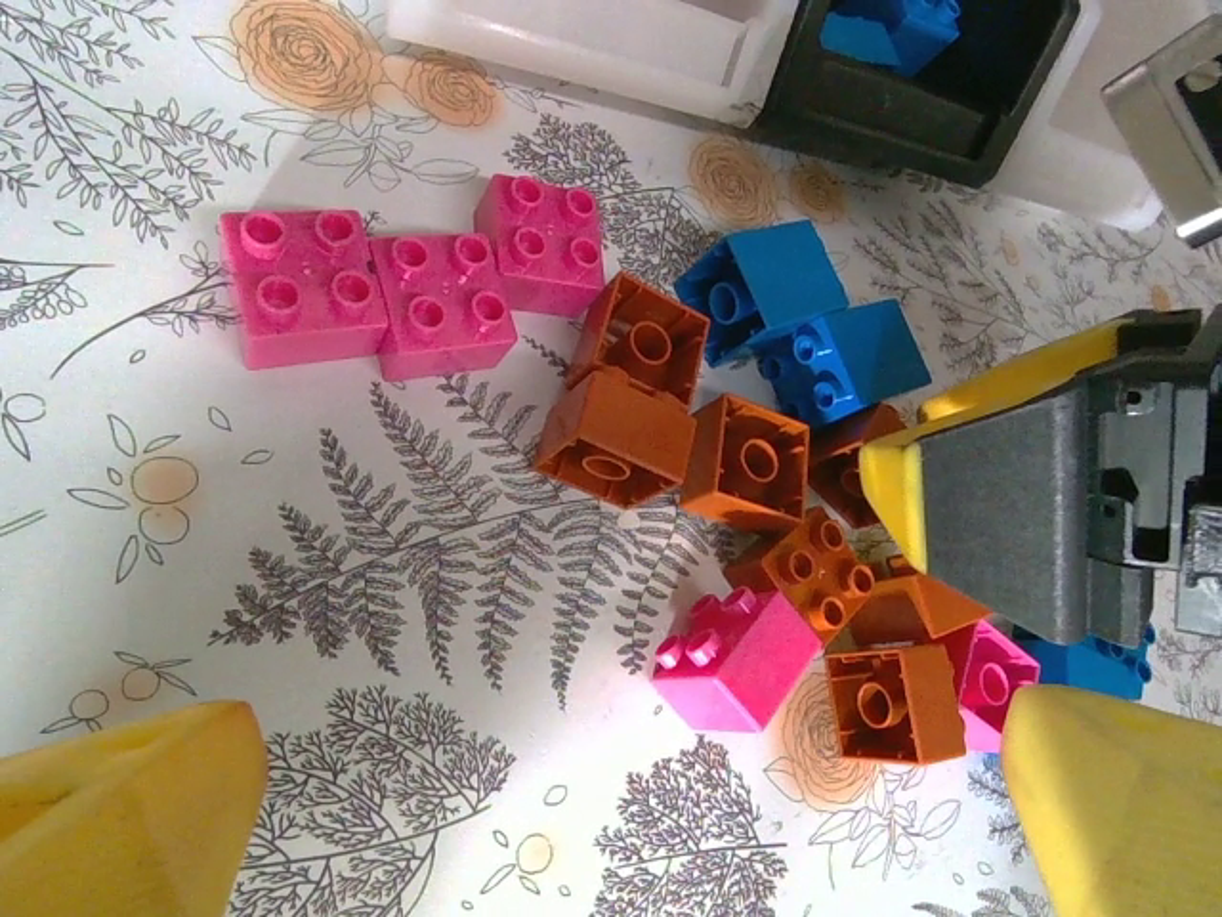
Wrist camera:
If arms enter from the left and right edges of the photo and the nearer arm always does the grasp, should the left arm take the orange-brown brick located at (812, 564)?
No.
Sweeping your eyes across this photo in one direction, from which side, left or right, should you start so that the pink brick located at (545, 228) is seen before the orange-brown lego located at (745, 482)?
Left.
If the orange-brown brick located at (812, 564) were pushed toward the left edge of the photo, would it get horizontally farther from the pink brick located at (545, 228)?
No.
Measuring distance in pixels from the image's bottom edge, which of the orange-brown brick located at (812, 564) or the pink brick located at (545, 228) is farther?
The pink brick.
